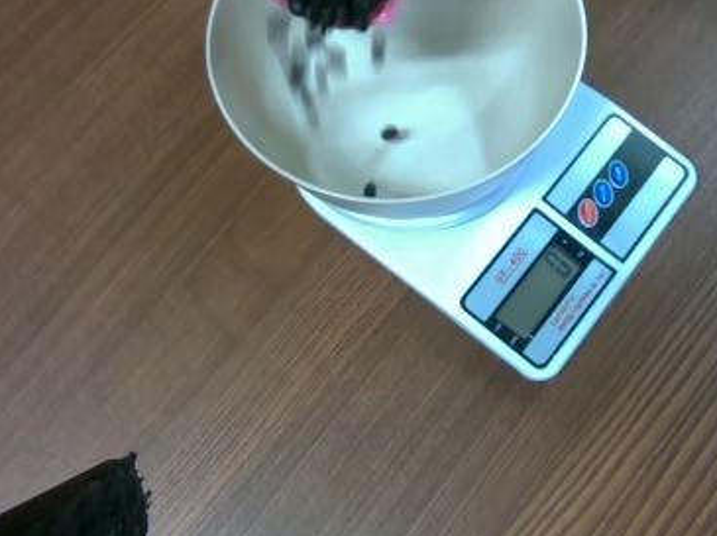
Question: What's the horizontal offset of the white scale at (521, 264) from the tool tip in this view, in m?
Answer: 0.035m right

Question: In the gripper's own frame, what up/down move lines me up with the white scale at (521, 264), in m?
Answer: 0.071m down

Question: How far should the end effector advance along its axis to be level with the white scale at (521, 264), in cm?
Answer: about 23.3cm

